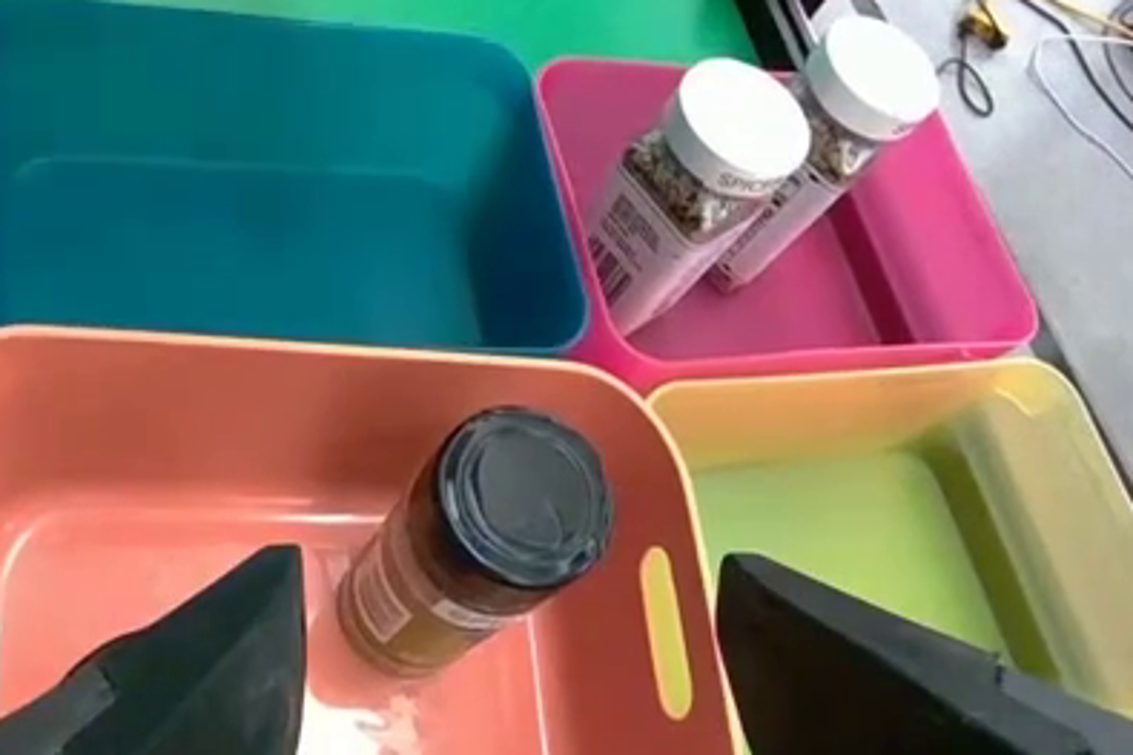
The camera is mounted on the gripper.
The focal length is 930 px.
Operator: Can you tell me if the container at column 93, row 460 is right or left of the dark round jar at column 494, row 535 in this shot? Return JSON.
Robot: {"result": "left"}
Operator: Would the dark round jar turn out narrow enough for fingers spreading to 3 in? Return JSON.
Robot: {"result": true}
